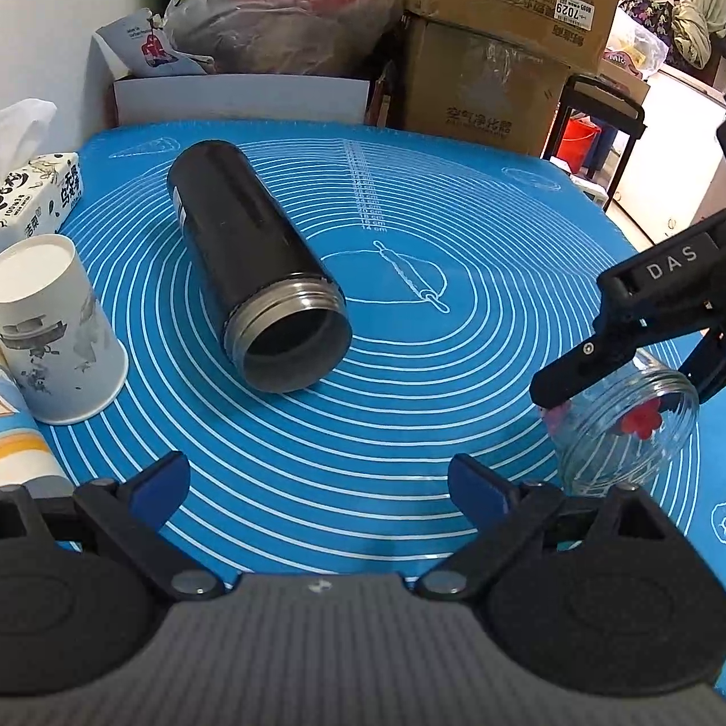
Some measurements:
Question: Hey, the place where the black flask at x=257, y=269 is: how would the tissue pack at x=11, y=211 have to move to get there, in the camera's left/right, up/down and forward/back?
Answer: 19.7cm right / 6.5cm down / 4.2cm back

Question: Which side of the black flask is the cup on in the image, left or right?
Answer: Right

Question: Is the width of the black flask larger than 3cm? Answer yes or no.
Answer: Yes

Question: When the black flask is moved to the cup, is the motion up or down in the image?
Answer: Down

